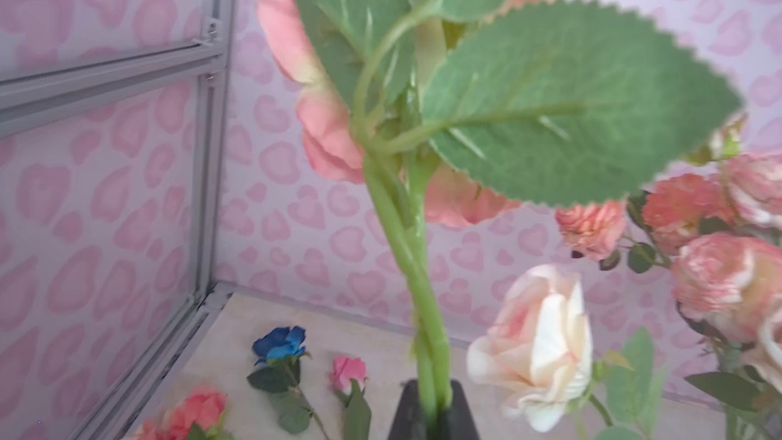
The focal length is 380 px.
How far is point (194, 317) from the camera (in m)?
0.64
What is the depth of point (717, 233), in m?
0.29
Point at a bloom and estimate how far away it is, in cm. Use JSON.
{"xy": [532, 353], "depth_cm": 19.7}
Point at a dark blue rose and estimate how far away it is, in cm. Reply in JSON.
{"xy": [284, 339], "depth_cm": 56.7}
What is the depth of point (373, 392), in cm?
60.0
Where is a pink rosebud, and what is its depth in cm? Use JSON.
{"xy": [593, 226], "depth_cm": 34.6}
